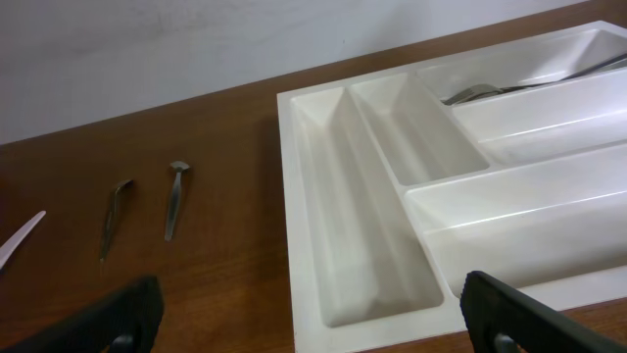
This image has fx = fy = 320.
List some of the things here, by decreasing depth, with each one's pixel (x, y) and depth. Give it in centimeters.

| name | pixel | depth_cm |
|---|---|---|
| white plastic utensil | [8, 248] | 36.6 |
| white cutlery tray | [395, 193] | 27.2 |

